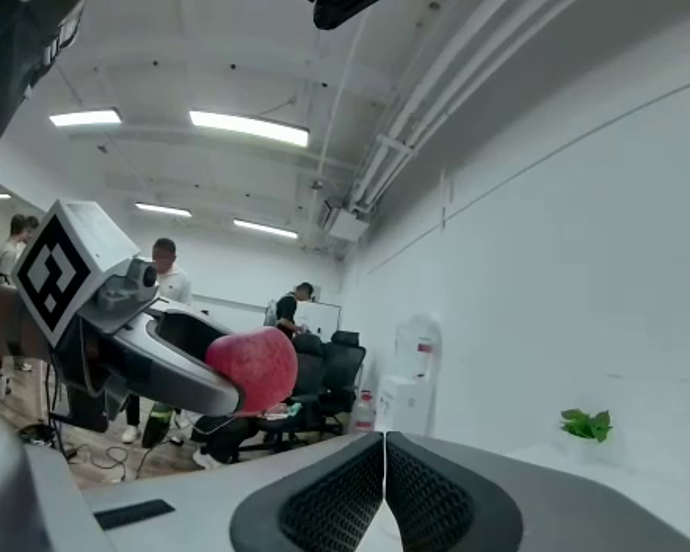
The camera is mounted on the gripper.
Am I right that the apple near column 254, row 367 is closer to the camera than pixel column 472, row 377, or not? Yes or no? yes
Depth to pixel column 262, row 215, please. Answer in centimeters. About 517 centimeters from the camera.
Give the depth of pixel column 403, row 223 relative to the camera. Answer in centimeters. That's 276 centimeters.
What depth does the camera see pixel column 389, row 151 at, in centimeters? About 225 centimeters.
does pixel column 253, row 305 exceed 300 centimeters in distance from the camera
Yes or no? yes
